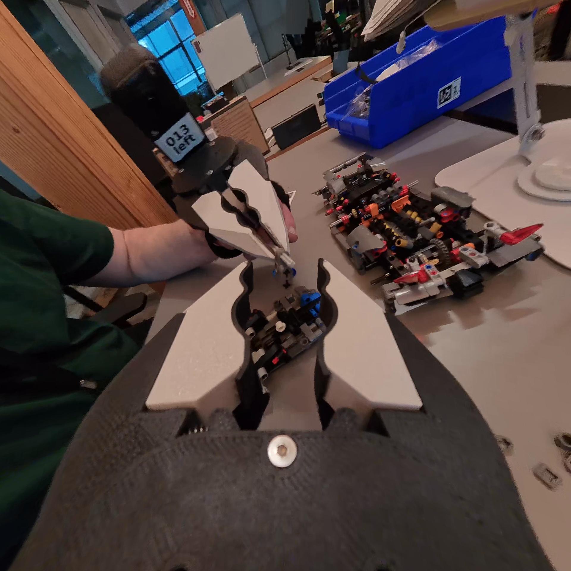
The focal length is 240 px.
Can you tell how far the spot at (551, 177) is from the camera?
23.9 centimeters

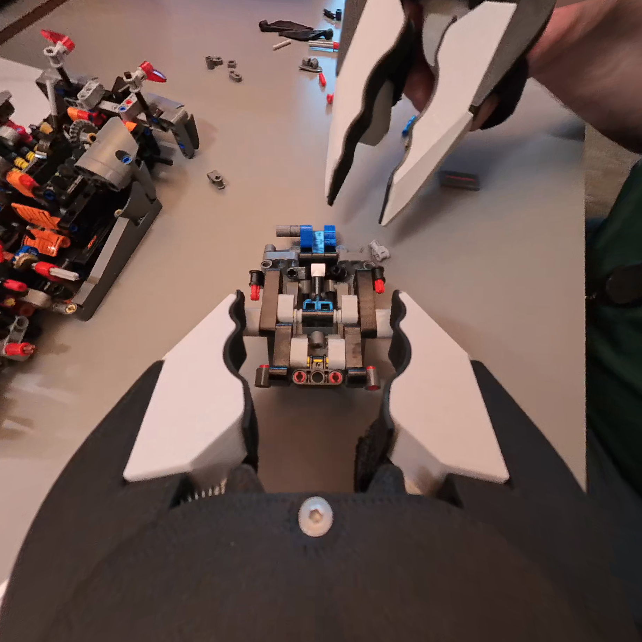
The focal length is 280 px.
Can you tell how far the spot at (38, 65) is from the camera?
27.4 centimeters

